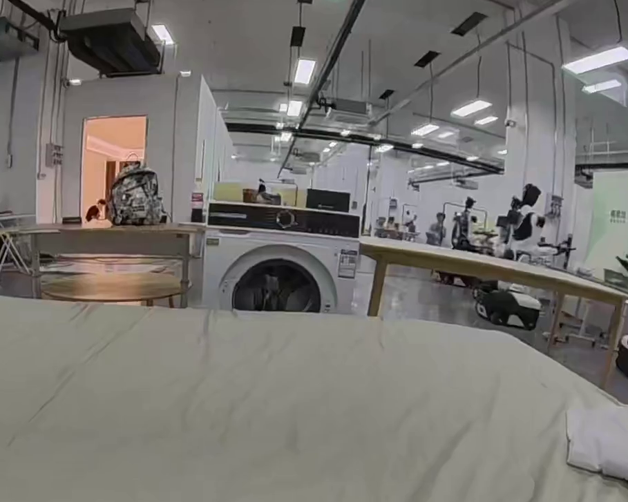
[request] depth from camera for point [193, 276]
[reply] 170 cm or so.
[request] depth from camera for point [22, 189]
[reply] 494 cm or so.
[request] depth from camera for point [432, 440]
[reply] 44 cm or so.
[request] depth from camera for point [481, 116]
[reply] 777 cm or so.
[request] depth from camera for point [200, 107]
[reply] 614 cm or so.
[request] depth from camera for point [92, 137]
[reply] 624 cm or so.
